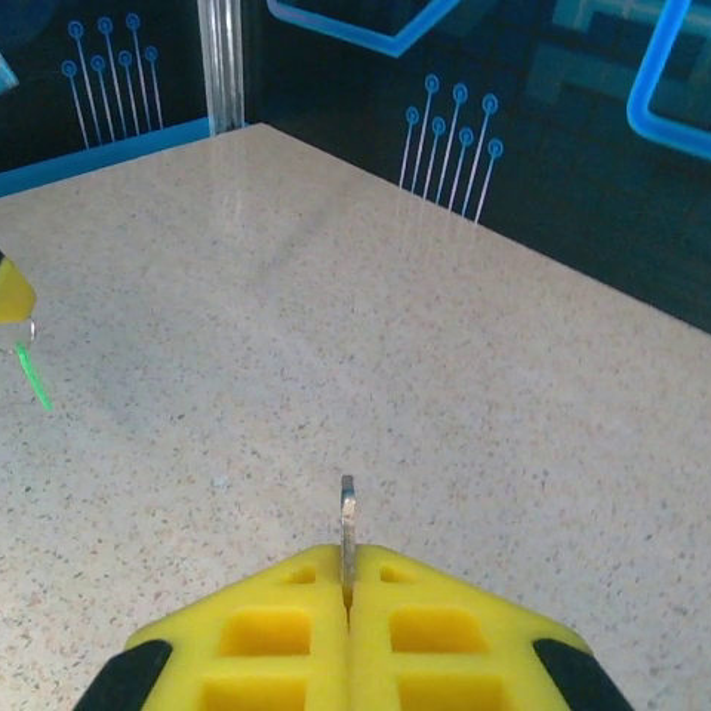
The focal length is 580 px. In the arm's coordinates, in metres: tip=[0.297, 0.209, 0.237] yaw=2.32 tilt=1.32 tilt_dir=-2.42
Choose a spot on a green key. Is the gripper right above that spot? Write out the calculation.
Green key: pixel (37, 379)
Going straight down, the gripper lands at: (349, 576)
Error right in the picture: about -0.209 m
Error up in the picture: about 0.268 m
Picture right, in the arm's axes = (cos(yaw), sin(yaw)) = (cos(2.32), sin(2.32)) = (-0.681, 0.732)
Picture up, in the arm's axes = (-sin(yaw), cos(yaw)) = (-0.732, -0.681)
Move = error right * picture right + error up * picture up = -0.209 * (-0.681, 0.732) + 0.268 * (-0.732, -0.681) = (-0.054, -0.335) m
Goal = tip + move = (0.297, 0.209) + (-0.054, -0.335) = (0.243, -0.126) m
Length of the move = sqrt((-0.054)^2 + (-0.335)^2) = 0.339 m
Lined up (within 0.02 m)? 0.339 >= 0.02, so no
